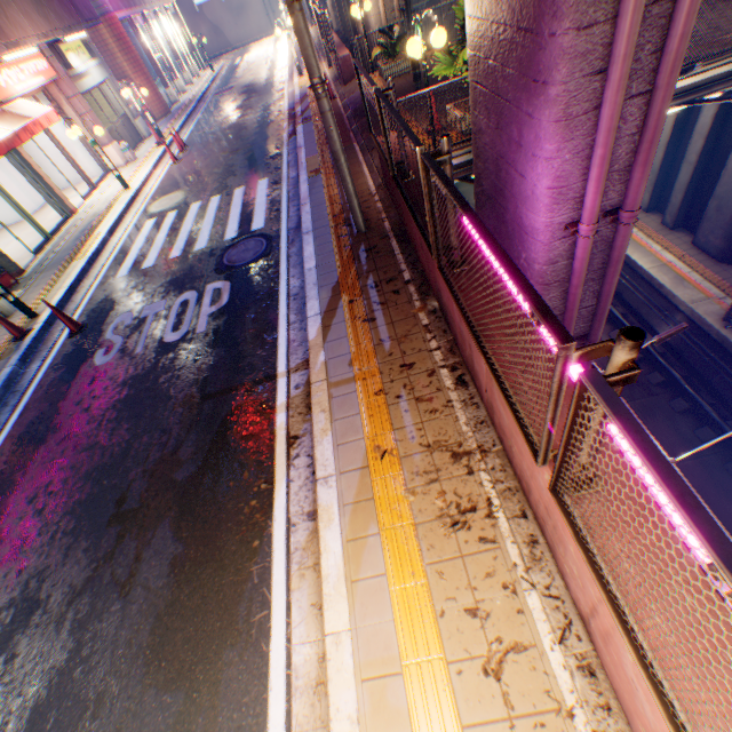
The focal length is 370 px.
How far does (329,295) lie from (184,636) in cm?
467

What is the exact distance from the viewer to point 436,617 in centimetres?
292

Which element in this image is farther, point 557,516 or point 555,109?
point 555,109

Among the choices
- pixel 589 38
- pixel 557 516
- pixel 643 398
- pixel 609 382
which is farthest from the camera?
pixel 643 398

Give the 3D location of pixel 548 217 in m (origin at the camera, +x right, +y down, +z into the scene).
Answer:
(2.55, -2.07, 5.11)

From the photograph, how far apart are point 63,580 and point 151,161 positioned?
16.7 meters

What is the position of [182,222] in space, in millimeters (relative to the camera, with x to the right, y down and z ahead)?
(-5298, -4142, 10562)

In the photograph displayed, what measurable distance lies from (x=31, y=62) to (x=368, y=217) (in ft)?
48.2

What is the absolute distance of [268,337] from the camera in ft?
20.0

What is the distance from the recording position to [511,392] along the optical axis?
2.68 m

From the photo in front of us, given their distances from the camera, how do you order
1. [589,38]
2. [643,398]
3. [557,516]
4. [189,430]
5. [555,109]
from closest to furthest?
[557,516]
[589,38]
[555,109]
[189,430]
[643,398]

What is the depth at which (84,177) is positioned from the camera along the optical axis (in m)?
14.5

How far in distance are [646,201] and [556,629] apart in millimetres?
16846

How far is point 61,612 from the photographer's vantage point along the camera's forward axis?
13.1 ft

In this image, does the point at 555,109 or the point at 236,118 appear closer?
the point at 555,109

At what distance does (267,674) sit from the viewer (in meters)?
3.15

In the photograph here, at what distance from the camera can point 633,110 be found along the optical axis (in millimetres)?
4227

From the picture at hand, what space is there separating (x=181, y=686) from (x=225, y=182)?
41.3ft

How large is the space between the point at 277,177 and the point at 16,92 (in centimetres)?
904

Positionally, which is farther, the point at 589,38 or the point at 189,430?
the point at 189,430

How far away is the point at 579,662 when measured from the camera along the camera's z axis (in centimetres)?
252

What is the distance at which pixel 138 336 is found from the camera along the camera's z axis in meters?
7.21

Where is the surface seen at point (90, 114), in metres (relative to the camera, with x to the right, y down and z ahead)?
(-11.08, -10.11, 14.74)
